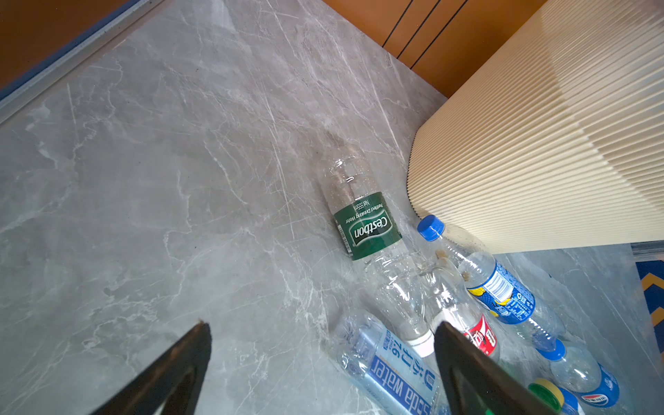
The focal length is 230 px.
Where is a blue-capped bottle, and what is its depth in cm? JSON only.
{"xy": [494, 287], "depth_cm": 29.7}
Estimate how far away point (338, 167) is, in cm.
27.3
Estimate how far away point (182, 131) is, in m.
0.263
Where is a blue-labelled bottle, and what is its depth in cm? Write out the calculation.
Position in the image: (384, 366)
Edge pixels: (368, 396), (410, 348)
Size in the image = sqrt((410 - 368)^2 + (396 - 348)^2) = 64 px
Physical size ≈ 5.7 cm
Distance = focal length * physical size / size in the image = 230 * 5.7 / 64 = 20.5 cm
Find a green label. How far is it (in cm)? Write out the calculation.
Position in the image: (365, 222)
Edge pixels: (355, 202), (377, 251)
Size in the image = sqrt((377 - 355)^2 + (251 - 202)^2) = 54 px
Physical size ≈ 5.4 cm
Distance = focal length * physical size / size in the image = 230 * 5.4 / 54 = 23.0 cm
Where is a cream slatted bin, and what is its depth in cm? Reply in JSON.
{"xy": [538, 153], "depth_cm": 21.8}
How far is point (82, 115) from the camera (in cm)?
23.1
